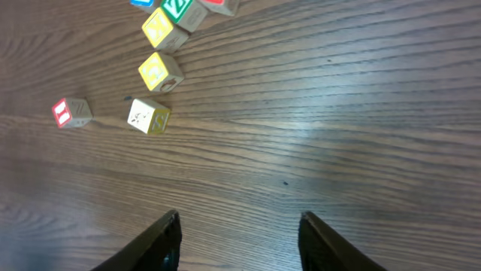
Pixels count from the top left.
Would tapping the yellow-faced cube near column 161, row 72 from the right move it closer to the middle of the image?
No.
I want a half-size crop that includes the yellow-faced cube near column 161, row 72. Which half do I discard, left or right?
Right.
